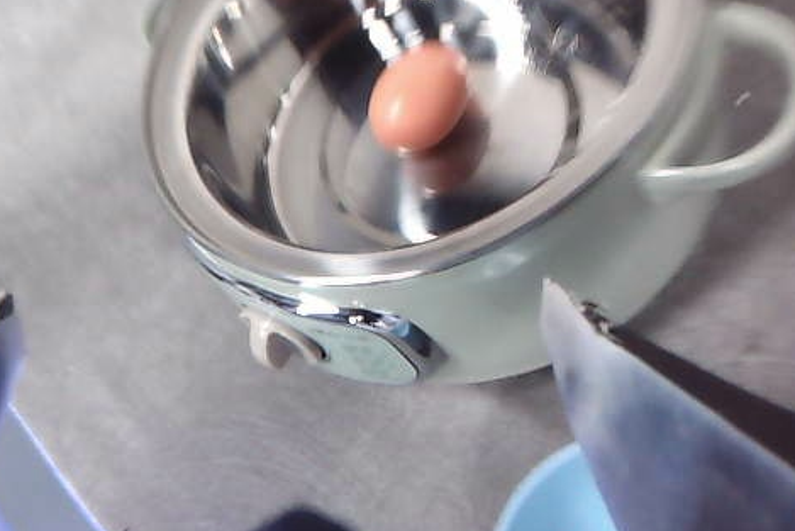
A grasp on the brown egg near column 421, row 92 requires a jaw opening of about 4.4cm.
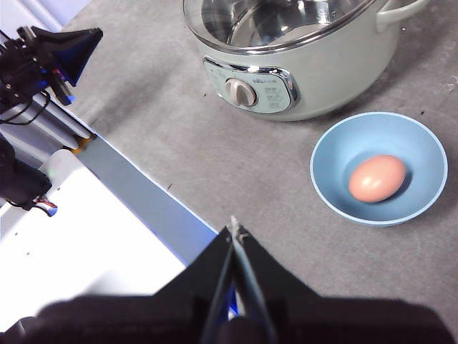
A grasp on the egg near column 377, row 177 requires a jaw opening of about 5.8cm.
